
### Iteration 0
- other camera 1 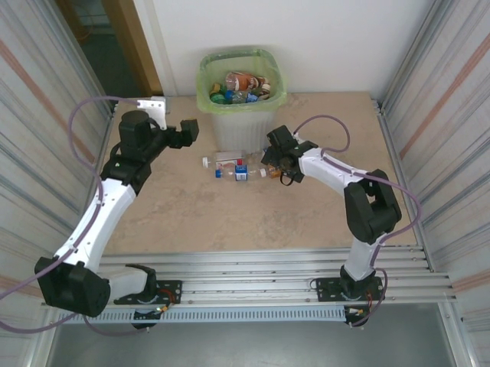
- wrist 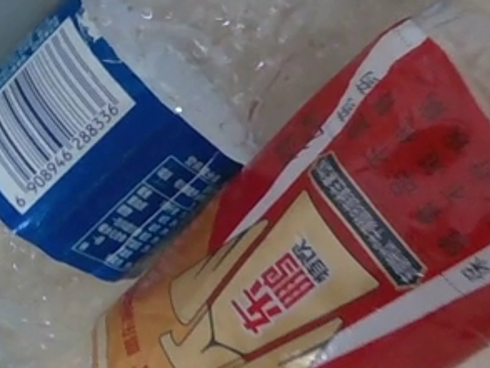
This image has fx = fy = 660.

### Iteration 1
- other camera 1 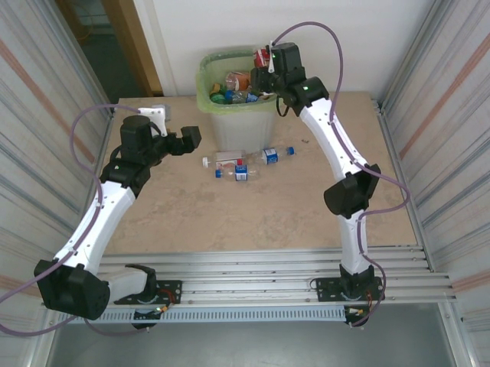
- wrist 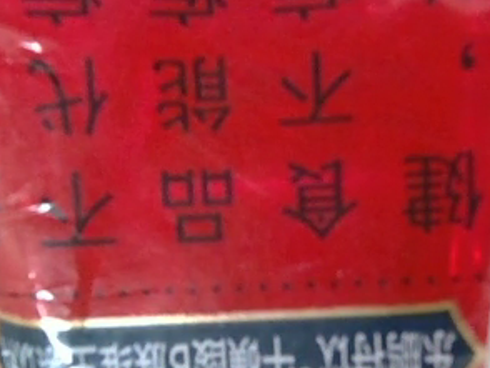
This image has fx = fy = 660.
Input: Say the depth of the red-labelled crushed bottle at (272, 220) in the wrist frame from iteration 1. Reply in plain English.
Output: Along the camera's viewing axis, the red-labelled crushed bottle at (272, 220) in the wrist frame from iteration 1 is 5.3 cm out.
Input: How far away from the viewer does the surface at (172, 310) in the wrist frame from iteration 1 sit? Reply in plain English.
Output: Looking through the camera, the surface at (172, 310) in the wrist frame from iteration 1 is about 5.3 cm away.
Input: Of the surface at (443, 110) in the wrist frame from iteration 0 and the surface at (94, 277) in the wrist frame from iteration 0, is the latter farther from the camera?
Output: yep
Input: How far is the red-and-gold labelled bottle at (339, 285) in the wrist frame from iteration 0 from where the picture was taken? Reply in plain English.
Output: The depth of the red-and-gold labelled bottle at (339, 285) in the wrist frame from iteration 0 is 10.9 cm.
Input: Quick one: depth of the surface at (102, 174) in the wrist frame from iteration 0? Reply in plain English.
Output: Measured from the camera, the surface at (102, 174) in the wrist frame from iteration 0 is 13.4 cm away.
